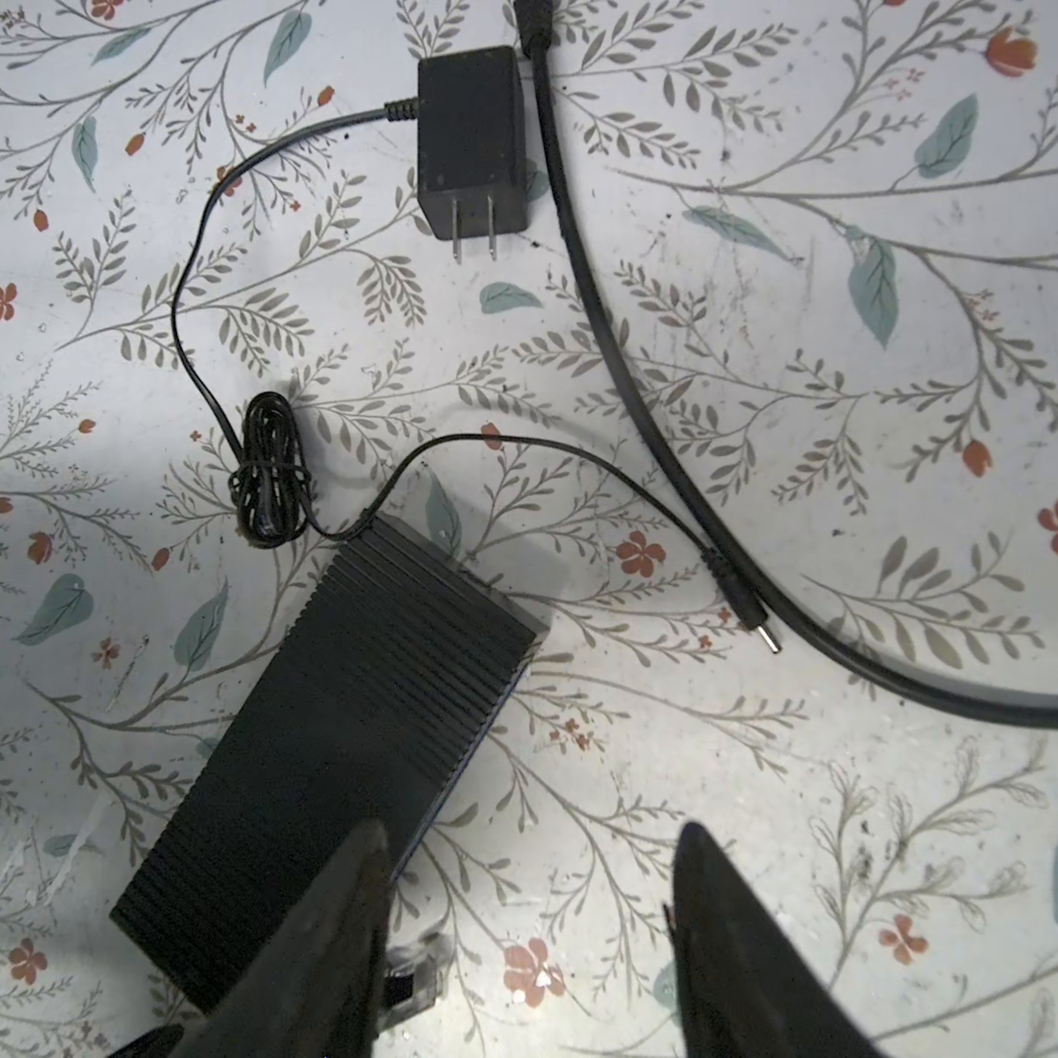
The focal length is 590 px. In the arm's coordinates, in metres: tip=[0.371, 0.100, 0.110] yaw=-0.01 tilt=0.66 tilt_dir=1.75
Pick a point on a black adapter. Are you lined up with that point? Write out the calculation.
Black adapter: at (470, 137)
Where the gripper would land if lowered vertically: (571, 740)
Offset right in the image ≈ -0.028 m
Offset up in the image ≈ 0.183 m
Image right, in the arm's axes = (cos(yaw), sin(yaw)) = (cos(-0.01), sin(-0.01)) = (1.000, -0.010)
Image up, in the arm's axes = (-sin(yaw), cos(yaw)) = (0.010, 1.000)
Move = offset right * image right + offset up * image up = -0.028 * (1.000, -0.010) + 0.183 * (0.010, 1.000) = (-0.026, 0.183) m
New position = tip + move = (0.371, 0.100) + (-0.026, 0.183) = (0.345, 0.283) m
Length of the move = sqrt((-0.026)^2 + 0.183^2) = 0.185 m
Lined up (within 0.02 m)? 0.185 >= 0.02, so no
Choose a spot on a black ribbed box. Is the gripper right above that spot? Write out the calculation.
Black ribbed box: at (359, 729)
Where the gripper would land if lowered vertically: (571, 740)
Offset right in the image ≈ -0.060 m
Offset up in the image ≈ 0.006 m
Image right, in the arm's axes = (cos(yaw), sin(yaw)) = (cos(-0.01), sin(-0.01)) = (1.000, -0.010)
Image up, in the arm's axes = (-sin(yaw), cos(yaw)) = (0.010, 1.000)
Move = offset right * image right + offset up * image up = -0.060 * (1.000, -0.010) + 0.006 * (0.010, 1.000) = (-0.060, 0.007) m
New position = tip + move = (0.371, 0.100) + (-0.060, 0.007) = (0.311, 0.107) m
Length of the move = sqrt((-0.060)^2 + 0.007^2) = 0.060 m
Lined up (within 0.02 m)? 0.060 >= 0.02, so no
